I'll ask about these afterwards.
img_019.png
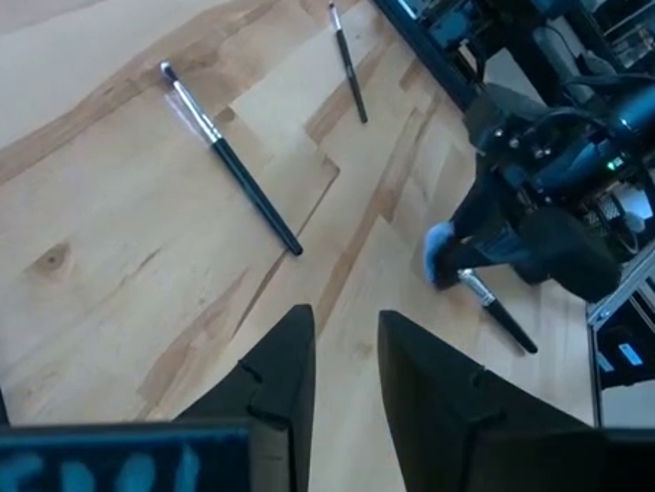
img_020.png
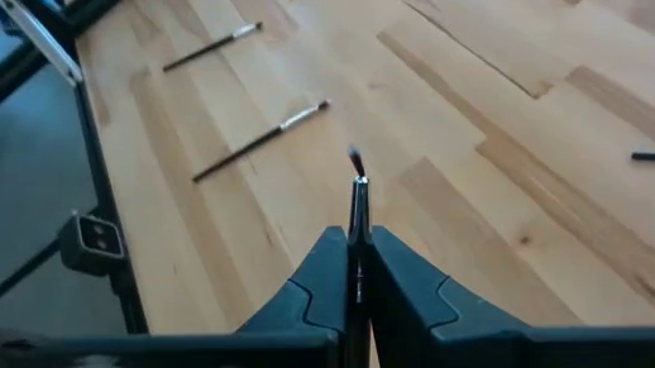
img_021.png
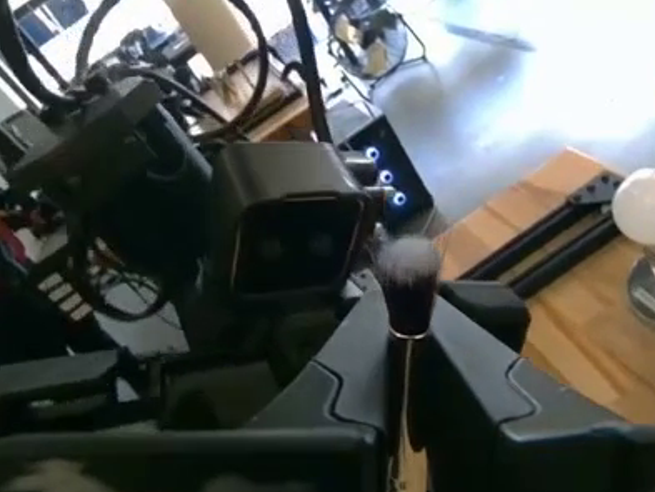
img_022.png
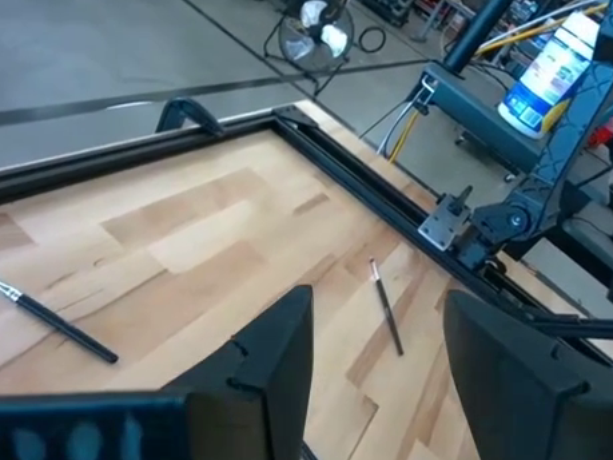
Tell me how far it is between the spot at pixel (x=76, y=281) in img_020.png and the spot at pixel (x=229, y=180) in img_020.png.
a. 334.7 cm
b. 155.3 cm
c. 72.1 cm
b.
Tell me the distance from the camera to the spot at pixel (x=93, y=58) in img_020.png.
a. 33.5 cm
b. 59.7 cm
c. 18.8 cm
b.
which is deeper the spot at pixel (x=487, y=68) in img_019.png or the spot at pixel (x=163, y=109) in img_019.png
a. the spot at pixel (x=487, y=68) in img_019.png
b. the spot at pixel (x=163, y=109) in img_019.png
a.
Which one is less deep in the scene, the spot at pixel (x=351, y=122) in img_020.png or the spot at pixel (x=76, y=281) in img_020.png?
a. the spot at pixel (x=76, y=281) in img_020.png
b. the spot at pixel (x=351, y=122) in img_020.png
b.
